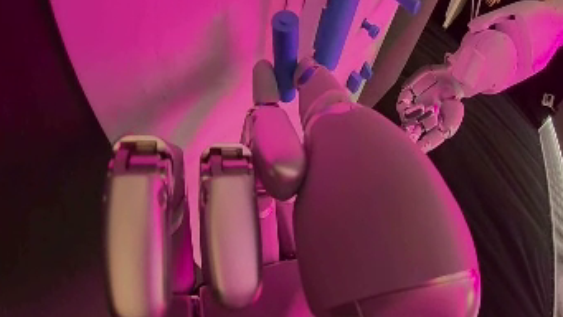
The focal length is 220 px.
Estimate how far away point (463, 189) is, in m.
1.088
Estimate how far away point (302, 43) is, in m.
0.163
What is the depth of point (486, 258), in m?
0.911
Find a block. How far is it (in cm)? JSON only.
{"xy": [335, 22], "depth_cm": 15.4}
